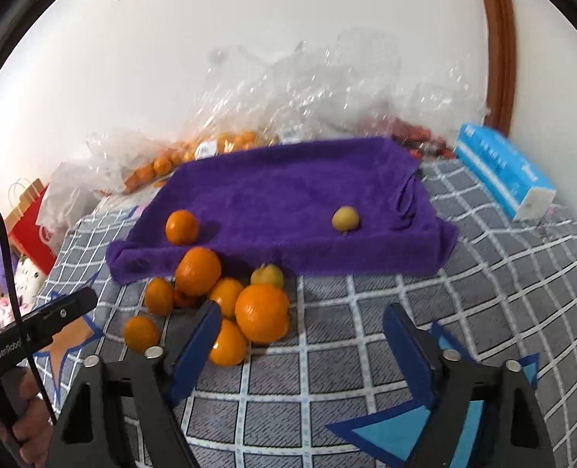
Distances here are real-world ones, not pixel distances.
### I want to know how far the spot at (472, 82) is from the spot at (479, 194).
Roughly 10.0 inches.

### Tell me the distance between the spot at (271, 248) and the spot at (191, 73).
Roughly 17.6 inches.

### Please report how much more distance separates the camera from the spot at (472, 82) than from the spot at (271, 248).
Roughly 3.2 inches.

### What's the camera depth reading for the spot at (191, 73)?
Roughly 15.4 inches.

### Between the spot at (465, 280) and the spot at (231, 404), which is at greater depth?
The spot at (465, 280).

### From the camera, how far is the spot at (296, 365)?
Roughly 5.9 inches.

### What is the true 3D distance from the spot at (465, 280) to the spot at (231, 404)?
Roughly 8.2 inches.

